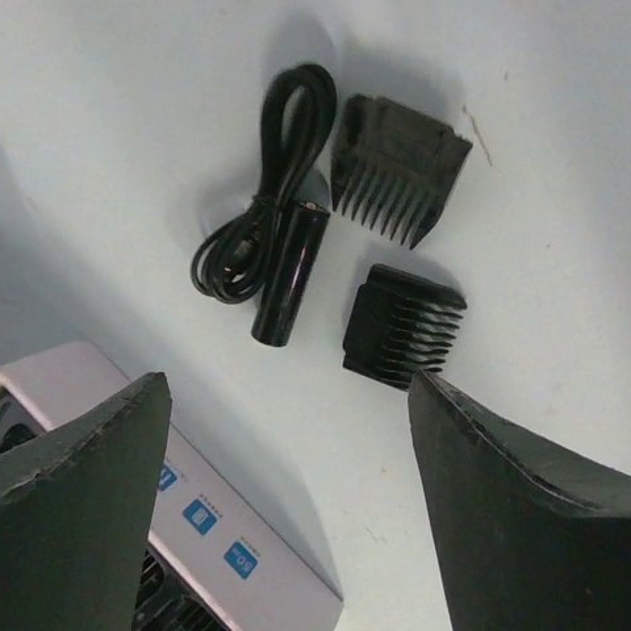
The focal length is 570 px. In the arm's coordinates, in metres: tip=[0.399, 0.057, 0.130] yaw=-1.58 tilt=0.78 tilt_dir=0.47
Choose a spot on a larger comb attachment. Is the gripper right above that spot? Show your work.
Larger comb attachment: at (400, 151)
Spot straight below the gripper: (390, 313)
Offset right in the picture: about 0.003 m
Offset up in the picture: about 0.066 m
Picture right, in the arm's axes = (cos(yaw), sin(yaw)) = (cos(-1.58), sin(-1.58)) = (-0.009, -1.000)
Picture up, in the arm's axes = (-sin(yaw), cos(yaw)) = (1.000, -0.009)
Move = offset right * picture right + offset up * picture up = 0.003 * (-0.009, -1.000) + 0.066 * (1.000, -0.009) = (0.066, -0.004) m
New position = tip + move = (0.399, 0.057) + (0.066, -0.004) = (0.465, 0.053) m
Length of the move = sqrt(0.066^2 + (-0.004)^2) = 0.066 m
Lined up (within 0.02 m)? 0.066 >= 0.02, so no
